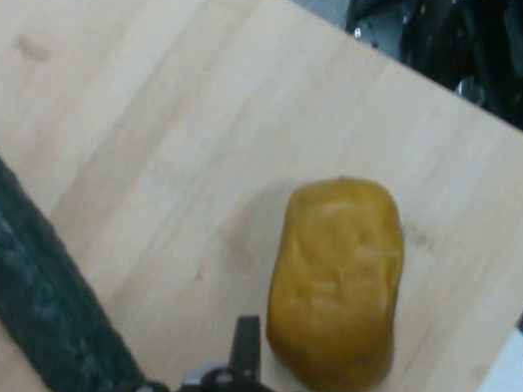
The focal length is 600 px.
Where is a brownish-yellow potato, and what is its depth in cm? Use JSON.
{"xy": [338, 283], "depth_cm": 23.9}
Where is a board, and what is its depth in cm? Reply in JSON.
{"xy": [172, 137], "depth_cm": 30.0}
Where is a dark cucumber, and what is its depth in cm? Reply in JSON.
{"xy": [41, 316], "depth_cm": 25.1}
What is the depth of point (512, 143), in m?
0.297
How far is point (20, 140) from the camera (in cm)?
30.0
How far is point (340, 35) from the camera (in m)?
0.308
